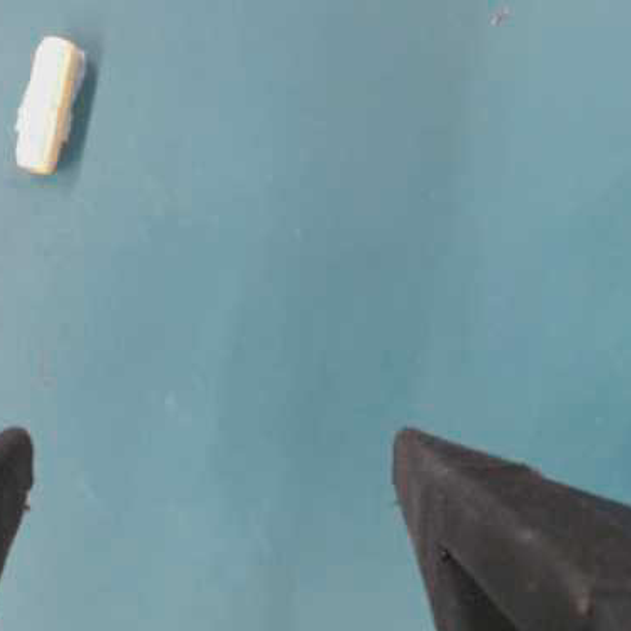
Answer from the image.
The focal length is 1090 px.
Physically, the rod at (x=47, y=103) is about 0.024 metres in length.
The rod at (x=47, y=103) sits 0.198 metres from the camera.
